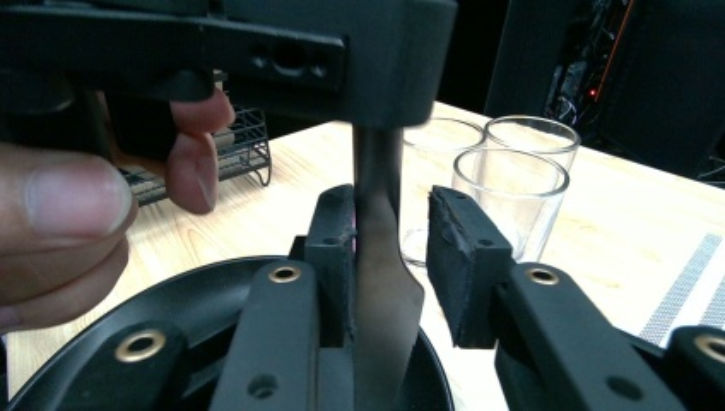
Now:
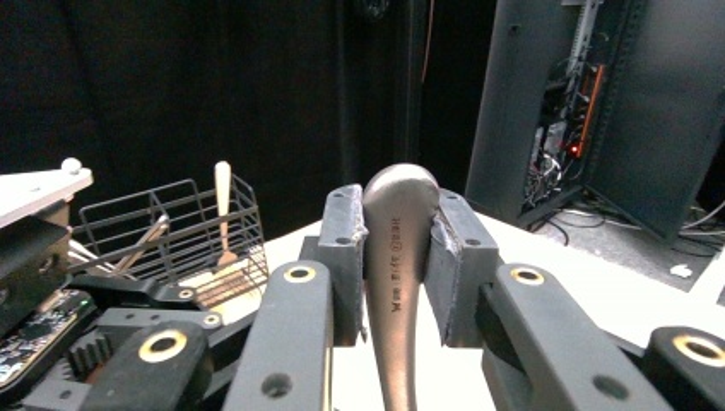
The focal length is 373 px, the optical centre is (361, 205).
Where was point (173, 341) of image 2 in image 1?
on the gripper
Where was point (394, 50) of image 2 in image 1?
out of view
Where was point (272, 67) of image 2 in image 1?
out of view
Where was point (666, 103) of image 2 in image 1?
[702, 38]
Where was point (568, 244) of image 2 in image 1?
hidden
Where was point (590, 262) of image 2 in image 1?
[623, 165]
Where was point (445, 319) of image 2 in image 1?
on the gripper
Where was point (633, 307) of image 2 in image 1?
[673, 203]
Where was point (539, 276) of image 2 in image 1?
on the gripper
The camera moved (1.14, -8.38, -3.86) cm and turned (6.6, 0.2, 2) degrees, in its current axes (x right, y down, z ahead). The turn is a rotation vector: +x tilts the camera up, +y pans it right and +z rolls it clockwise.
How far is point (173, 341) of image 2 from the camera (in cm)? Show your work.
Same point in image 1: it moves with the camera, so can't triangulate
Depth ≈ 5.8 cm
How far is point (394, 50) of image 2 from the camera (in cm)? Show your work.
Same point in image 1: out of view, so can't triangulate
Depth ≈ 142.2 cm
